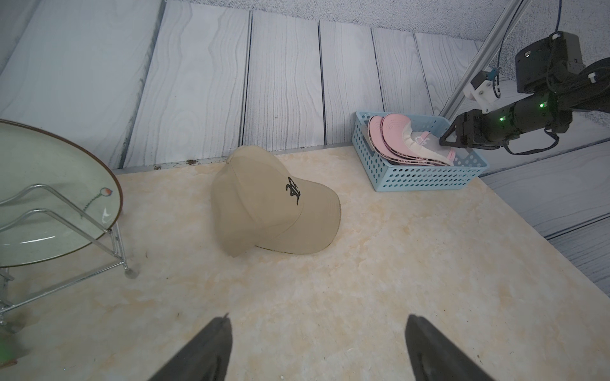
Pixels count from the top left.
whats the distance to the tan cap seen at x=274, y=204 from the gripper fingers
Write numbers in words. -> Twenty-five centimetres
